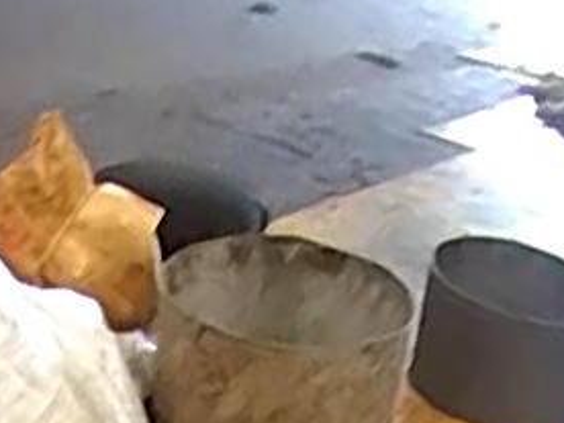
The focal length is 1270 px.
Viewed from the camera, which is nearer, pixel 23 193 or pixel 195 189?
pixel 23 193

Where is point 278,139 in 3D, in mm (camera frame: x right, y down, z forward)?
(-8, -155, 2781)

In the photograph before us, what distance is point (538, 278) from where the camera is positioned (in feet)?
5.85

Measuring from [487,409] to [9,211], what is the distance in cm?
76.6

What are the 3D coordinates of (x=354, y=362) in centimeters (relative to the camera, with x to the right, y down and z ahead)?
(7.3, 15.3, 129.5)

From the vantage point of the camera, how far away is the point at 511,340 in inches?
67.64

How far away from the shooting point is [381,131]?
2839 mm

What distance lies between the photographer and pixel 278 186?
103.72 inches

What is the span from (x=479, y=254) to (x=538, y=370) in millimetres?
205

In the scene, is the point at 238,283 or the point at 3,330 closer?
the point at 3,330

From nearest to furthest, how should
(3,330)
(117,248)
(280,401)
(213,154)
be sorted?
(3,330), (280,401), (117,248), (213,154)

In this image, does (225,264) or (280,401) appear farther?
(225,264)

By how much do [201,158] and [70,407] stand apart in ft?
4.77

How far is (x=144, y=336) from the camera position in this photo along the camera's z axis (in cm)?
146.1

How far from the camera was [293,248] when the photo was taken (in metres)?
1.50

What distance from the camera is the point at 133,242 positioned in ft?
4.79

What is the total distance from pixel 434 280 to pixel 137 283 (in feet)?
1.72

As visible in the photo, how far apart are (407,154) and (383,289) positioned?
1259 millimetres

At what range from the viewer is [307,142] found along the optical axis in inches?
109.48

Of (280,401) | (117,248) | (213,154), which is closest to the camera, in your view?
(280,401)

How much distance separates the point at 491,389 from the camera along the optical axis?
1.77m

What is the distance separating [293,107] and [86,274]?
1.45 metres

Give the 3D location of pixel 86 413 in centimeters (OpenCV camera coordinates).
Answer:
(-19.6, 20.4, 126.3)
